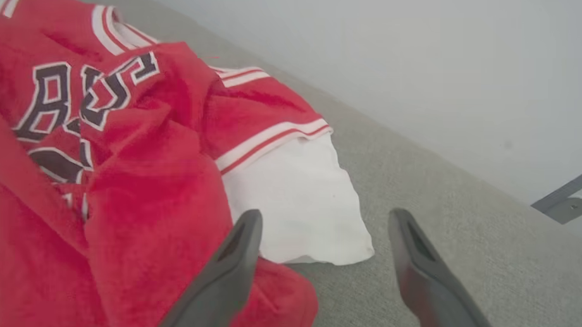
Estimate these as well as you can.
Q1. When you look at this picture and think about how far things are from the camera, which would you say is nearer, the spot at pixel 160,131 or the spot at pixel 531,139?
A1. Going with the spot at pixel 160,131.

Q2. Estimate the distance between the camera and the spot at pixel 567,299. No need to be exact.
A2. The camera is 10 inches from the spot at pixel 567,299.

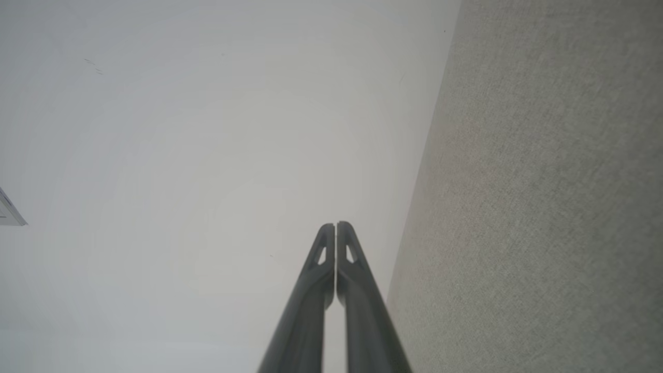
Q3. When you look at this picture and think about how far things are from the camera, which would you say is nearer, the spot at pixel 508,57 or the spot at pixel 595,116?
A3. Going with the spot at pixel 595,116.

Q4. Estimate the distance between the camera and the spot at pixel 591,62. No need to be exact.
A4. The camera is 6 inches from the spot at pixel 591,62.

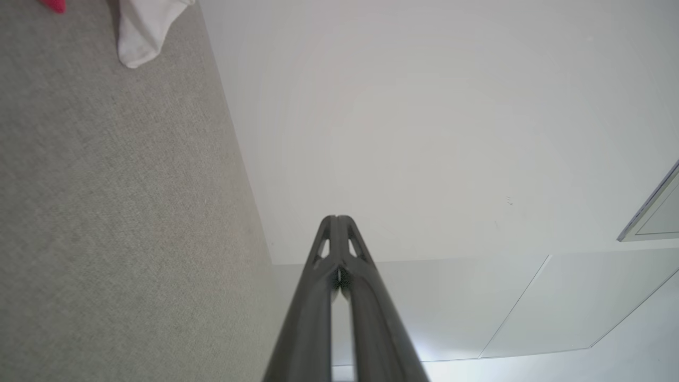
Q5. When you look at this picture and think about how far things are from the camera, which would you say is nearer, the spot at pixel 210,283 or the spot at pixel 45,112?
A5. Going with the spot at pixel 45,112.

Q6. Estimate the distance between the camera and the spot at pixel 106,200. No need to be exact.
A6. The camera is 6 inches from the spot at pixel 106,200.

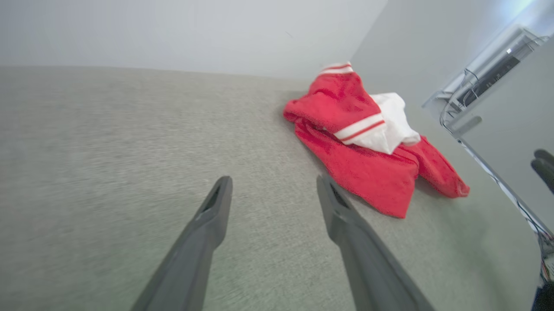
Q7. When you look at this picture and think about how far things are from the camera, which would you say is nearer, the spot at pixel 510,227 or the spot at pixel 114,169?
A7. Going with the spot at pixel 114,169.

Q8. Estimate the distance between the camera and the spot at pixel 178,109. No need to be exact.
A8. The camera is 10 inches from the spot at pixel 178,109.

